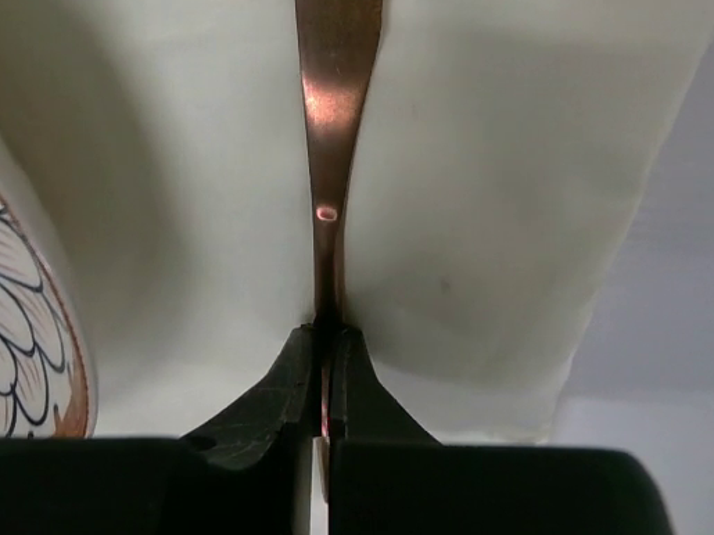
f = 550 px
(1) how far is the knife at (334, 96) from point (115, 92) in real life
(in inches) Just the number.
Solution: 1.9
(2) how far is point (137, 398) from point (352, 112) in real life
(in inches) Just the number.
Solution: 5.0
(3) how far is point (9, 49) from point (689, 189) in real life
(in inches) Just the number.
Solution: 5.7
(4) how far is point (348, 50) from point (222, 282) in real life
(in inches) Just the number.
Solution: 2.7
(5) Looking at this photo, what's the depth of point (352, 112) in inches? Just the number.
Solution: 4.1
